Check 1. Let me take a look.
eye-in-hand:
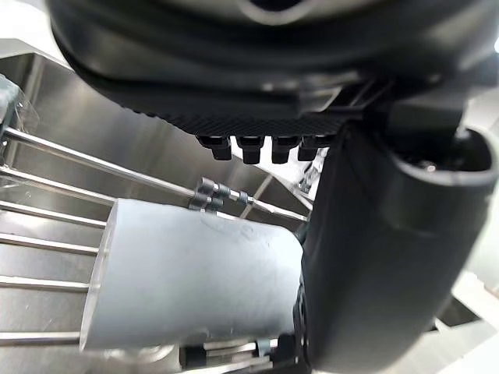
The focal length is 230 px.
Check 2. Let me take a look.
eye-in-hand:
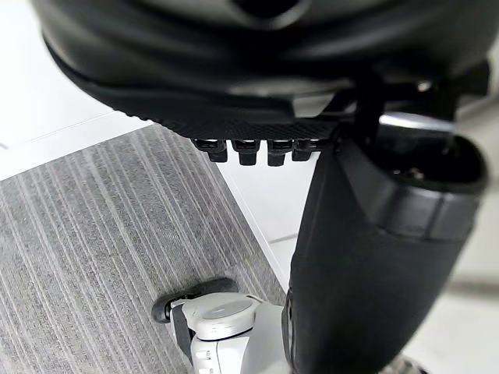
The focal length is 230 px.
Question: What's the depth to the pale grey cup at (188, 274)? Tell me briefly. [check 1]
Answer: Close to 11.6 centimeters.

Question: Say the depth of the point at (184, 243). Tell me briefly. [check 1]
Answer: Depth: 12.2 centimeters.

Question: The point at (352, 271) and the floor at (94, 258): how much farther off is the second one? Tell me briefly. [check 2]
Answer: 49.3 centimeters, approximately.

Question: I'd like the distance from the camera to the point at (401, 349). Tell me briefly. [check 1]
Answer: Somewhere near 6.4 centimeters.

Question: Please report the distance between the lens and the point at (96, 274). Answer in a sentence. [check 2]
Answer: The camera is 53.8 centimeters from the point at (96, 274).

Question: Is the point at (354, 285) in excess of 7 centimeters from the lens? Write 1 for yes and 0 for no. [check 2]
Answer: 0

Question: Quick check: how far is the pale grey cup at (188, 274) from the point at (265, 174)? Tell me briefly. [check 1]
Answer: Somewhere around 41.0 centimeters.

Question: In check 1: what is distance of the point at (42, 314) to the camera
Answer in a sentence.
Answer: It's 13.6 centimeters away.

